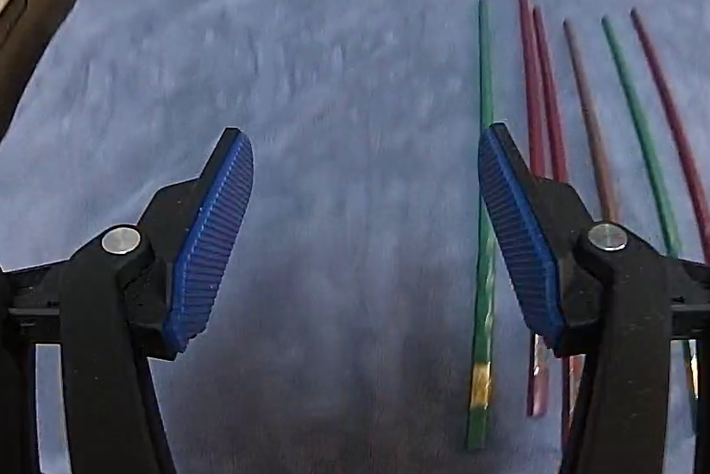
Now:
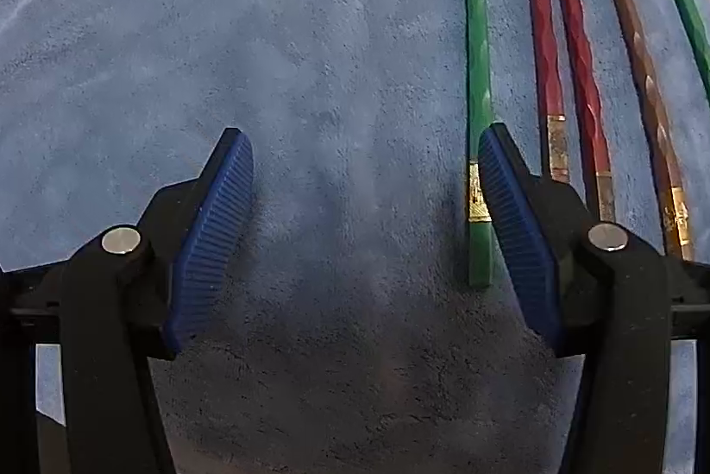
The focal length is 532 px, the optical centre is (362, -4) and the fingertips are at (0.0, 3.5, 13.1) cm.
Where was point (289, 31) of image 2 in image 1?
[336, 265]
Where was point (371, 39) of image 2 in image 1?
[401, 270]
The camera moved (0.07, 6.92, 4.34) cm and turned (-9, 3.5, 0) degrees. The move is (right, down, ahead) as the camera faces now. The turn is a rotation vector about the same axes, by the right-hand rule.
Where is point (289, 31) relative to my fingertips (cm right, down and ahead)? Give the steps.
Match in image 1: (336, 265)
Lens distortion: too large to triangulate
Estimated depth ~ 18.1 cm
Right of the camera = (x - centre x) * depth / focal length = (289 - 362) * 18.1 / 532 = -2.5 cm
Down from the camera = (y - centre y) * depth / focal length = (31 - (-4)) * 18.1 / 532 = 1.2 cm
Offset = (right, down, depth) - fingertips = (-2.5, 1.2, 18.1) - (0.0, 3.5, 13.1) = (-2.5, -2.3, 5.0) cm
Would the fingertips close on that exact spot? no
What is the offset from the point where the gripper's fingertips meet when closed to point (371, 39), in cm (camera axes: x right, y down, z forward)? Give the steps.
Match in image 1: (401, 270)
Lens distortion: too large to triangulate
Estimated depth ~ 18.1 cm
Right of the camera = (x - centre x) * depth / focal length = (371 - 362) * 18.1 / 532 = 0.3 cm
Down from the camera = (y - centre y) * depth / focal length = (39 - (-4)) * 18.1 / 532 = 1.5 cm
Offset = (right, down, depth) - fingertips = (0.3, 1.5, 18.1) - (0.0, 3.5, 13.1) = (0.3, -2.0, 5.0) cm
Would the fingertips close on that exact spot? no
